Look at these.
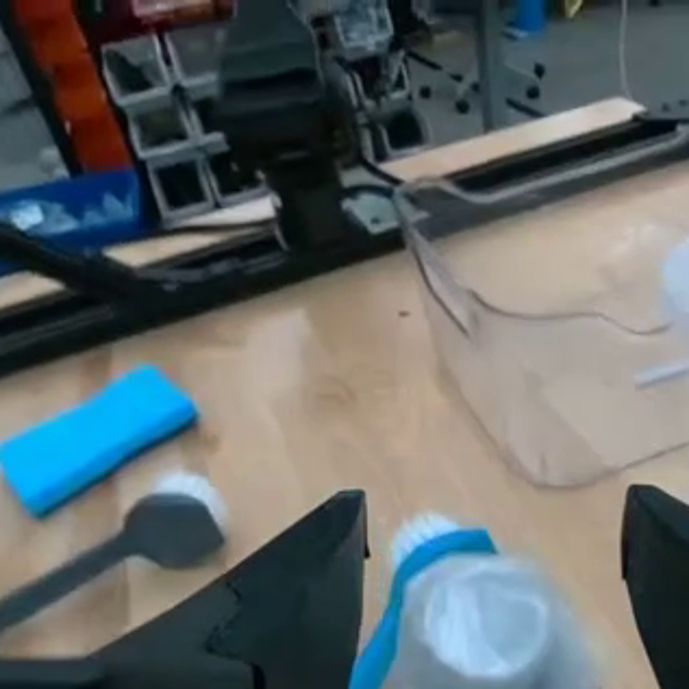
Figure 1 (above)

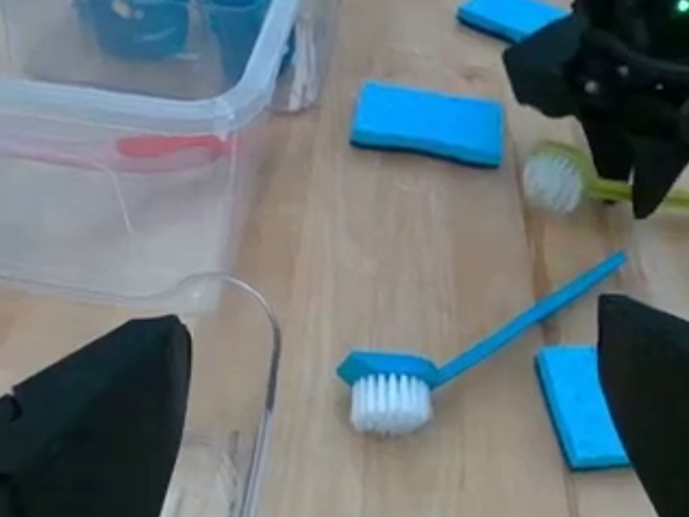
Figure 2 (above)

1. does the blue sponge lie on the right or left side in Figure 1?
left
